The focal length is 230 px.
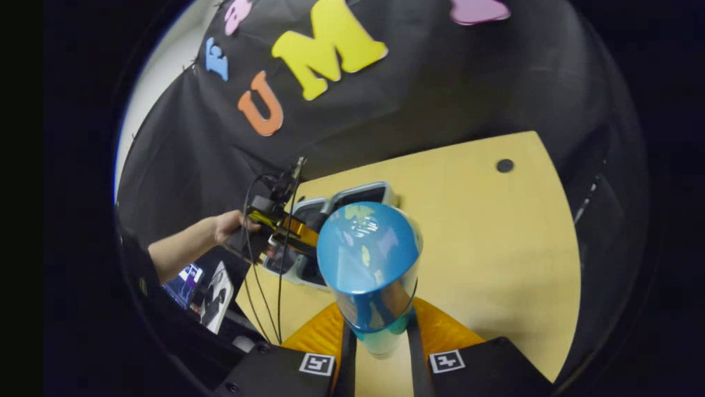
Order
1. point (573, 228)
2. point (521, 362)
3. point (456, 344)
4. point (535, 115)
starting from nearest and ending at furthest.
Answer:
1. point (521, 362)
2. point (456, 344)
3. point (573, 228)
4. point (535, 115)

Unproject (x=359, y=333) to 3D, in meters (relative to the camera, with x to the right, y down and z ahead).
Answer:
(0.002, 0.071, 0.090)

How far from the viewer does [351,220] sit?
0.073m

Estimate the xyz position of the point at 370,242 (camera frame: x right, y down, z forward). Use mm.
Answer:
(5, 14, 66)

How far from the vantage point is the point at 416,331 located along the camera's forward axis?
8.8 cm

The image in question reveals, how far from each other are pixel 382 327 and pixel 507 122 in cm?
81.0

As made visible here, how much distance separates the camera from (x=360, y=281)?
0.199 feet

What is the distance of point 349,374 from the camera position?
0.064m

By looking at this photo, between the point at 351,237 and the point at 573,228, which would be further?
the point at 573,228

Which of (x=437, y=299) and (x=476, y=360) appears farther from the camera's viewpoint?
(x=437, y=299)

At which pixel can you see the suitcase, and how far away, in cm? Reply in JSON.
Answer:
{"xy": [351, 194], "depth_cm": 68.5}

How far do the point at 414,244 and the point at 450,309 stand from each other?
0.379 meters

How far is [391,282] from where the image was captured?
59 mm

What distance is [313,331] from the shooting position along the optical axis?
0.302ft

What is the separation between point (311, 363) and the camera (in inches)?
2.46

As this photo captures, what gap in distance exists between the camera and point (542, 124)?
54.9 cm

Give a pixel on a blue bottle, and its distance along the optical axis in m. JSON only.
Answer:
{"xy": [369, 269], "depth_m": 0.062}

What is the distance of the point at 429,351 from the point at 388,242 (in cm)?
5.8
